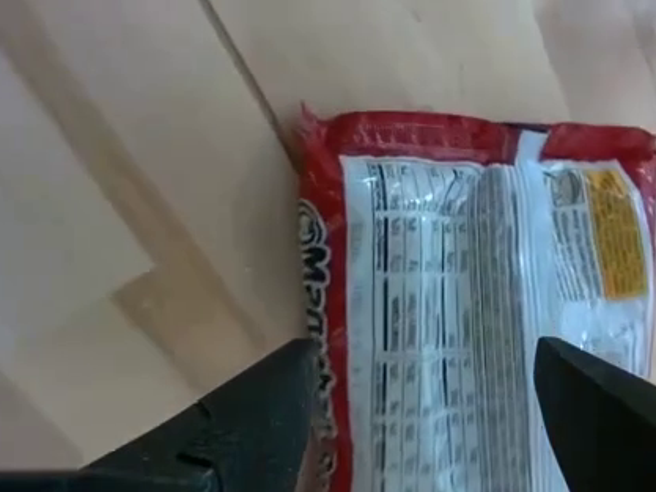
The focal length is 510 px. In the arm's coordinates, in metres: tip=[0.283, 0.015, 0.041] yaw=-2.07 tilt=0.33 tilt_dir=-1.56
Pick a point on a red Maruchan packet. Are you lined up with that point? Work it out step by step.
Red Maruchan packet: pixel (479, 315)
Going straight down, the gripper lands at: (402, 333)
Error right in the image ≈ 0.022 m
Error up in the image ≈ 0.004 m
Image right, in the arm's axes = (cos(yaw), sin(yaw)) = (cos(-2.07), sin(-2.07)) = (-0.479, -0.878)
Image up, in the arm's axes = (-sin(yaw), cos(yaw)) = (0.878, -0.479)
Move = error right × image right + error up × image up = 0.022 × (-0.479, -0.878) + 0.004 × (0.878, -0.479) = (-0.007, -0.021) m
Target = tip + move = (0.283, 0.015) + (-0.007, -0.021) = (0.276, -0.006) m
Length of the move = √((-0.007)² + (-0.021)²) = 0.022 m
Lined up (within 0.02 m)? 0.022 ≥ 0.02, so no
